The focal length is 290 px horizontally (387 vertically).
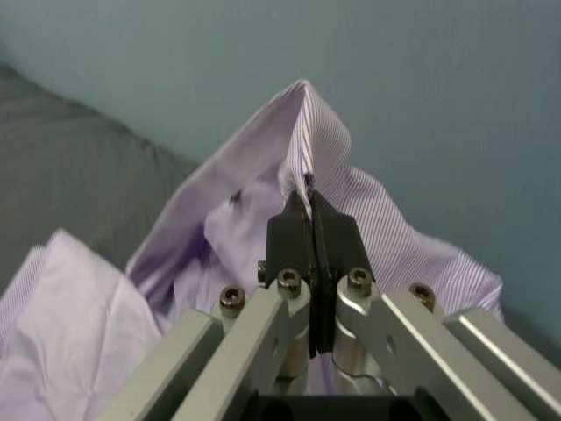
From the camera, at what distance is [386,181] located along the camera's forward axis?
48.5 centimetres

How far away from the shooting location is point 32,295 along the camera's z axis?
351 millimetres

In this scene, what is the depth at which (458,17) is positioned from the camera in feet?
1.22

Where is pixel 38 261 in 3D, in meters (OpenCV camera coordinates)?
(-0.320, 0.050, 0.377)

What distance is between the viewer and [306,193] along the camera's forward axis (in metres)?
0.14

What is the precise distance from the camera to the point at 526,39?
0.34 meters

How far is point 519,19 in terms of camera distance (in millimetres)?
345

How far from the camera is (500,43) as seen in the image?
357 millimetres

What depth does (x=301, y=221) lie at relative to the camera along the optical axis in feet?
0.41

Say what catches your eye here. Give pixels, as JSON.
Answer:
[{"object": "shirt", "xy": [308, 157]}]
